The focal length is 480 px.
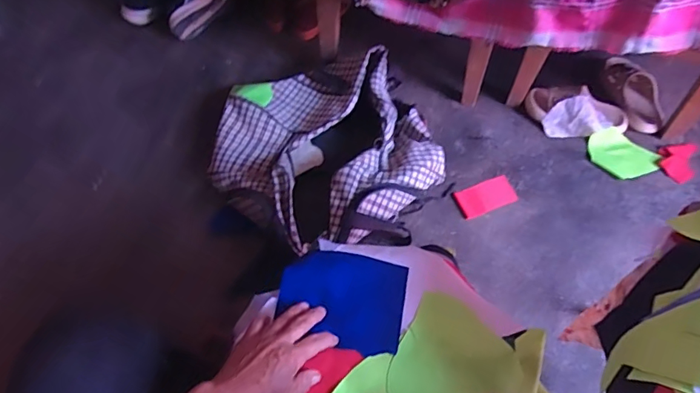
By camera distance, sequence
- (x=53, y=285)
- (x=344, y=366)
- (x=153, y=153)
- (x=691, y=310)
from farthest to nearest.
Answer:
(x=153, y=153) → (x=53, y=285) → (x=344, y=366) → (x=691, y=310)

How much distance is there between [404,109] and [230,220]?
41.8 centimetres

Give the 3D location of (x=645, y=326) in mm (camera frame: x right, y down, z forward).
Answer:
(265, 116, 434)

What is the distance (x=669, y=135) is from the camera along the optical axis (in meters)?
1.036

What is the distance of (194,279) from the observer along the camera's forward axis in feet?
2.948

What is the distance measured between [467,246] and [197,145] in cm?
57.0

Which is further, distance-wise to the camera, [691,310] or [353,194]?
[353,194]

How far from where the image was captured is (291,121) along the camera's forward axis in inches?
39.50

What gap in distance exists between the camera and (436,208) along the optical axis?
38.34 inches

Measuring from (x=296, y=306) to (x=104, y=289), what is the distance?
1.577ft

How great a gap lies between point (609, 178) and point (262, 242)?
0.724 meters

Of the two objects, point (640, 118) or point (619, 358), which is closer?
point (619, 358)

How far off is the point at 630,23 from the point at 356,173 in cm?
50.2

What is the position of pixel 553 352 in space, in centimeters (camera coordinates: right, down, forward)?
(35.2, 26.9, 83.6)

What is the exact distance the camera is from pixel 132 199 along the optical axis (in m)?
0.930

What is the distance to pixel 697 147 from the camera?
3.451 feet

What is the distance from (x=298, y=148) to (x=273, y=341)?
0.532 metres

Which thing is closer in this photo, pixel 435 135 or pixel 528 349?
pixel 528 349

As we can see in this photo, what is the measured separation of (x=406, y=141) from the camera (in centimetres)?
100.6

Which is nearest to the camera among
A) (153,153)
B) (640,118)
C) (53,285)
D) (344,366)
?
(344,366)

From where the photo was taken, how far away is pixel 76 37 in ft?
3.624

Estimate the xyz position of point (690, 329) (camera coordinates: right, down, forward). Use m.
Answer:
(0.282, 0.111, 0.401)

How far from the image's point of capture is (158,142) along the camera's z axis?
3.178 ft
